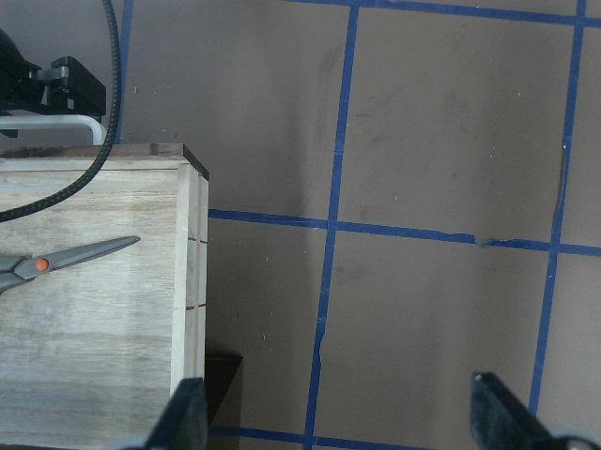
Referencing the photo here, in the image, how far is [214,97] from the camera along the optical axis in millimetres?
470

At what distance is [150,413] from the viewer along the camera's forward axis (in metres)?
0.355

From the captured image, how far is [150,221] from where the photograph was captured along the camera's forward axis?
373 mm

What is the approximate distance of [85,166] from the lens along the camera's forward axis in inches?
12.99

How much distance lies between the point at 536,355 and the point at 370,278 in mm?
199

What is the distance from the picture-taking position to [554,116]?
1.509 feet

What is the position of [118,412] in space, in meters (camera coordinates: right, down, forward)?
(-0.149, 0.152, 0.355)

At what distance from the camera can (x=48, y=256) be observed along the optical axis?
365mm

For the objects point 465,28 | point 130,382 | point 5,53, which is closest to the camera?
point 5,53

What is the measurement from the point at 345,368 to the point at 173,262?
229 mm

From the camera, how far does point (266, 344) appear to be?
0.481 metres

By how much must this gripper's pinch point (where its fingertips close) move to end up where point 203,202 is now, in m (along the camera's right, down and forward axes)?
(-0.095, -0.078, 0.208)

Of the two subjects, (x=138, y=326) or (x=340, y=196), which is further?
(x=340, y=196)

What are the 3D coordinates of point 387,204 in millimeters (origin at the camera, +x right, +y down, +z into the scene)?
(92, -23, 470)

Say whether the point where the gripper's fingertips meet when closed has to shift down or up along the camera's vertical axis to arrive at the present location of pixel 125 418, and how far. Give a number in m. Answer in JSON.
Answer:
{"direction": "down", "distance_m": 0.099}

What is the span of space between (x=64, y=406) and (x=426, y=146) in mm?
417

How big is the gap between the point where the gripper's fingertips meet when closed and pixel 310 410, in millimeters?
354

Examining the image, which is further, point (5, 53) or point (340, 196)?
point (340, 196)

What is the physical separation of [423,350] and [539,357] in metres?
0.125

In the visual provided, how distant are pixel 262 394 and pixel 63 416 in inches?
7.91

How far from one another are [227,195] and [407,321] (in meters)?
0.239

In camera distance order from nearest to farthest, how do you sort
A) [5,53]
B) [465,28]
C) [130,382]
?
[5,53], [130,382], [465,28]

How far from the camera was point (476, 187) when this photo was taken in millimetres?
466

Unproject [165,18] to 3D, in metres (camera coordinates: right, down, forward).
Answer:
(-0.146, -0.225, 0.468)

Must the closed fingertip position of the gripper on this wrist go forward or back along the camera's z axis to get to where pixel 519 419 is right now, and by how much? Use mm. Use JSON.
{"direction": "back", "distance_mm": 47}

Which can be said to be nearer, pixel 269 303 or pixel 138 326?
pixel 138 326

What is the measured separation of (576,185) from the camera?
462mm
